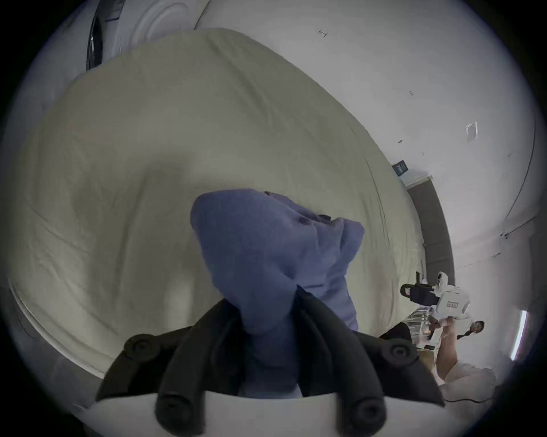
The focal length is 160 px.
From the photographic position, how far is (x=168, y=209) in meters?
0.128

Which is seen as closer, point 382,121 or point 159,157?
point 159,157

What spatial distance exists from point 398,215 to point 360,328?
618 millimetres

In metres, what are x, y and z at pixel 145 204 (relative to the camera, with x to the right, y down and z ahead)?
(-0.115, -0.013, 0.115)

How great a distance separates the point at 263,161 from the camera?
0.700 ft

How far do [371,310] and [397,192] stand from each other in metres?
0.862

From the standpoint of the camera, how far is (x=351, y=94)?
0.743 metres

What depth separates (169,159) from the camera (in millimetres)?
138

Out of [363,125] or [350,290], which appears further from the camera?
[363,125]

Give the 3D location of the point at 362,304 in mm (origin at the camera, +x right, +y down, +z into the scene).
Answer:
(180, 174, 267)

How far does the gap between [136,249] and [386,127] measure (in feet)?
4.640

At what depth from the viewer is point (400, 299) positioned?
0.427 meters

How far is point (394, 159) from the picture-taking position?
3.681 ft

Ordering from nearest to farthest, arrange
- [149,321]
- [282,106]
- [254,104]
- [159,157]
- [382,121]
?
[149,321] < [159,157] < [254,104] < [282,106] < [382,121]

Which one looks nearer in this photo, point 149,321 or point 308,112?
point 149,321

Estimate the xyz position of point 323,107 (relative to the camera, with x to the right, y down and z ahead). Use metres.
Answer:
(0.178, -0.405, 0.475)

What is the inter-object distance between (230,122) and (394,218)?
68.8 centimetres

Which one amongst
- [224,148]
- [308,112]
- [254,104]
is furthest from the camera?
[308,112]

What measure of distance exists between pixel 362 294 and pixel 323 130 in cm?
40.3

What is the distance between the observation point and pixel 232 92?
22.3cm

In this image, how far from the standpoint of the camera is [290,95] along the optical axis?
0.350m

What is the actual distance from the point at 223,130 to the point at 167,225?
0.144 meters

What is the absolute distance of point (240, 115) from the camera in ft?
0.711
